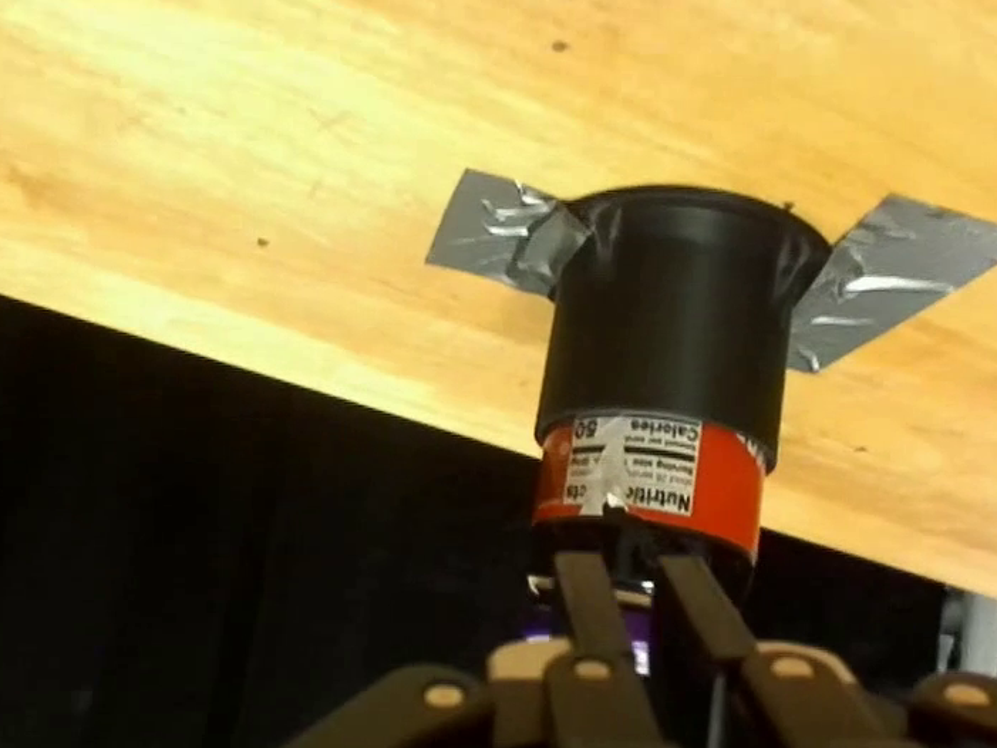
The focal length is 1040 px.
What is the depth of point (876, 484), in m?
0.565
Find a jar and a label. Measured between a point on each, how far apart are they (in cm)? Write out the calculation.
Jar: pixel (734, 495), depth ≈ 31.9 cm
Label: pixel (666, 472), depth ≈ 31.2 cm
Difference in the image plane ≈ 2.3 cm
Depth difference = 31.9 - 31.2 = 0.7 cm
Distance = √(difference in the image plane² + depth difference²) = √(2.3² + 0.7²) = 2.4 cm
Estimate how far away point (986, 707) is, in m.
0.119
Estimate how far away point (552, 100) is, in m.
0.293
